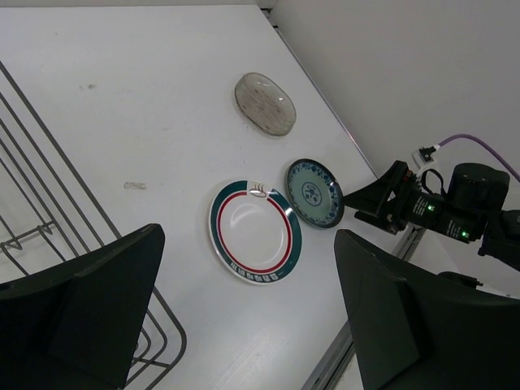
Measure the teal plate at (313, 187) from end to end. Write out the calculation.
Real size ≈ 15.0 cm
Opposite edges: (298, 160), (331, 227)
Size in pixels = √((331 - 298)² + (227 - 160)²) = 75 px
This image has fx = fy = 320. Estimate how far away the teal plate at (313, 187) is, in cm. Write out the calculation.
Distance from the camera = focal length · real size / size in pixels = 320 · 15.0 / 75 = 64.0 cm
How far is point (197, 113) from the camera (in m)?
0.56
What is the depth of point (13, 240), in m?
0.34
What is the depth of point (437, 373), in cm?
6.7
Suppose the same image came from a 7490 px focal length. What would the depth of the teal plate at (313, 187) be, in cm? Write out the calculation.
Distance from the camera = focal length · real size / size in pixels = 7490 · 15.0 / 75 = 1498.0 cm
